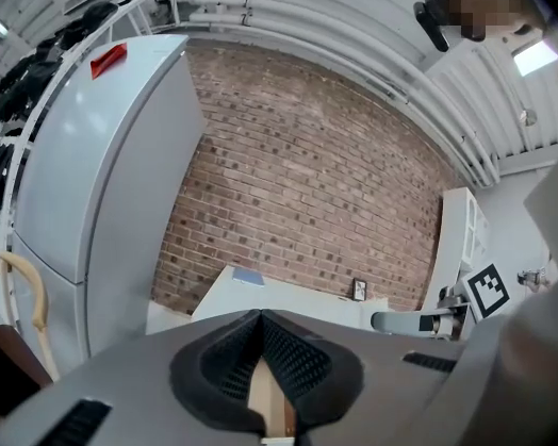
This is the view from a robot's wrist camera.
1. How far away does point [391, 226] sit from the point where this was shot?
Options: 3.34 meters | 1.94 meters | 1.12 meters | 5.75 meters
1.12 meters
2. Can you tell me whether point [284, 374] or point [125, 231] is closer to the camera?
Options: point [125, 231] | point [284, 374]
point [284, 374]
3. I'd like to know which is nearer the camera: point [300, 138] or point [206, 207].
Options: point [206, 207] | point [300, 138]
point [206, 207]
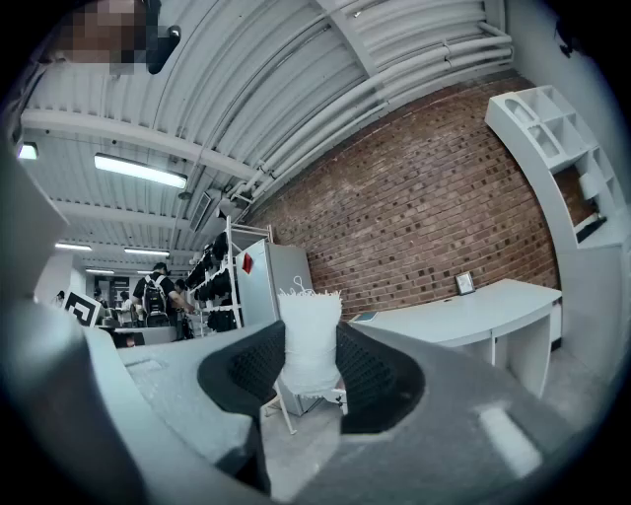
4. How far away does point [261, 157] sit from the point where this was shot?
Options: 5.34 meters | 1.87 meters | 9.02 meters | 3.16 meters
1.87 meters
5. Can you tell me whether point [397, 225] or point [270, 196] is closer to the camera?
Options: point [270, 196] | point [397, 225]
point [397, 225]
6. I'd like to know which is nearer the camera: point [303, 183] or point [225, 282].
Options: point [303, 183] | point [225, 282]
point [225, 282]
